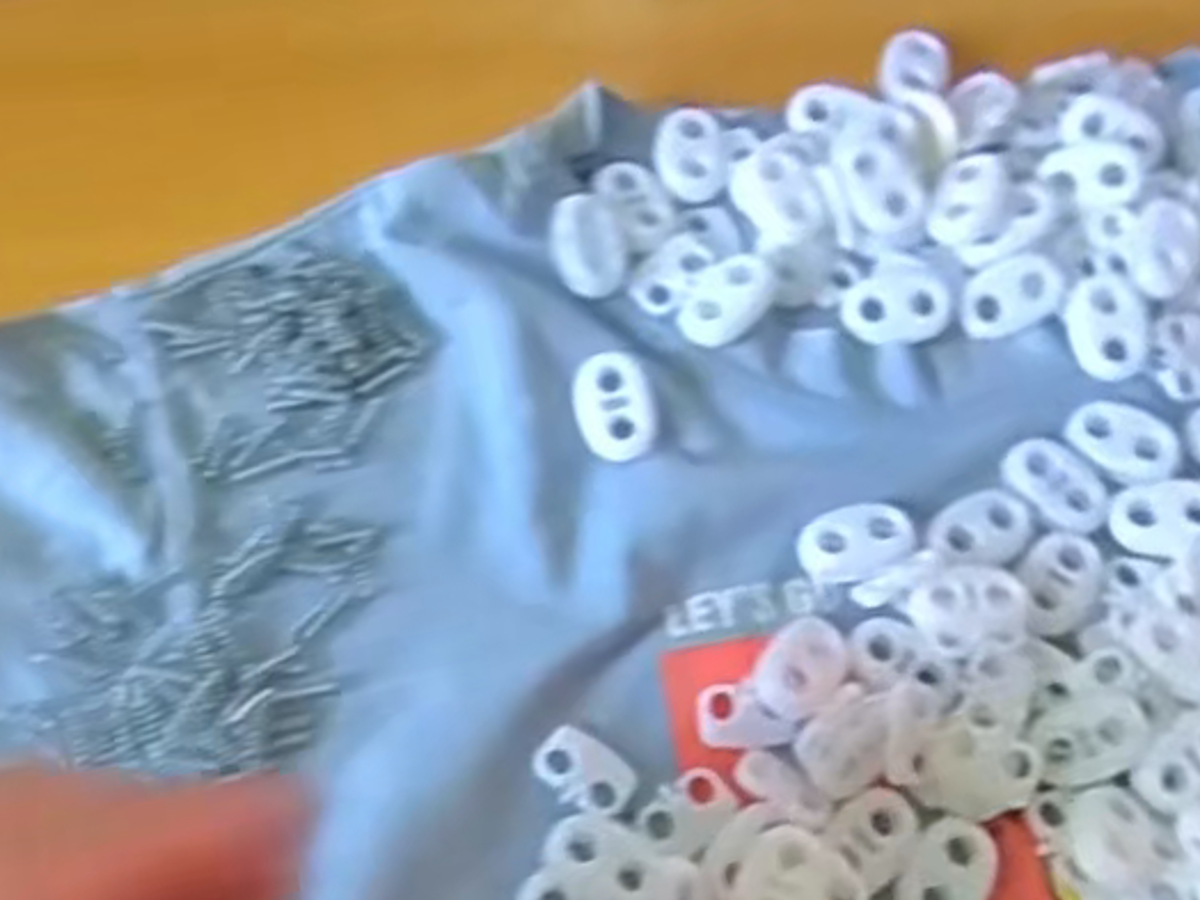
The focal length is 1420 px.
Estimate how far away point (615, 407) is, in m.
0.282
